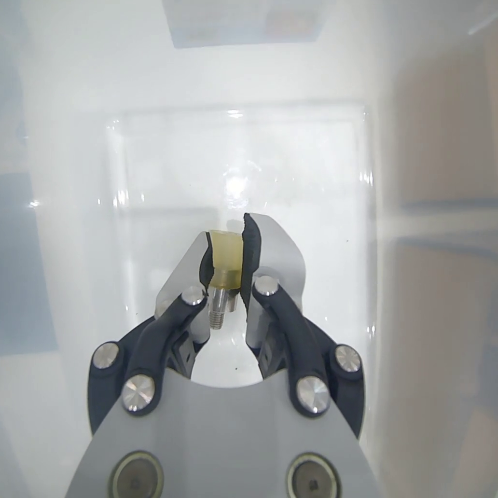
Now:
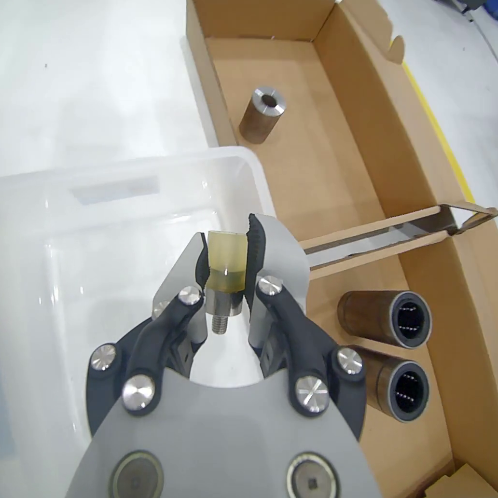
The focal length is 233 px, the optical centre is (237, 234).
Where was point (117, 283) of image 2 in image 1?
[203, 200]
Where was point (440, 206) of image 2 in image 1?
out of view
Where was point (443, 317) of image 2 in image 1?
out of view
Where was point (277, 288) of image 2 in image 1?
moved
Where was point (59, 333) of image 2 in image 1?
[124, 254]
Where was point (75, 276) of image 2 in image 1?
[146, 180]
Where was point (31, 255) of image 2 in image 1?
[87, 138]
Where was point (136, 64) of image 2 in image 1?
out of view
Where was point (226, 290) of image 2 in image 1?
moved
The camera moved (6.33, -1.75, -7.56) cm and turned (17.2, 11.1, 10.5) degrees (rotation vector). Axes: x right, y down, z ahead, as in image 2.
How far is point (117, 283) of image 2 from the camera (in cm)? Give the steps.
Match in image 1: (203, 200)
Lens distortion: small
Without the rotation = (203, 200) rotated by (-17.2, -11.1, -10.5) degrees = (155, 282)
Shift in x = 155 - 117 = 38 px
Pixels from centre = 155 - 237 = -82 px
Depth = (focal length * move right - pixels from centre * move ahead) / shift = (233 * 6.33 - (-82) * (-7.56)) / 38 = (1474.89 - 619.92) / 38 = 854.97 / 38 = 22.5 cm
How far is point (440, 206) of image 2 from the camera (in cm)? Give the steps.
Match in image 1: out of view, so can't triangulate
Estimated depth ≈ 25.2 cm
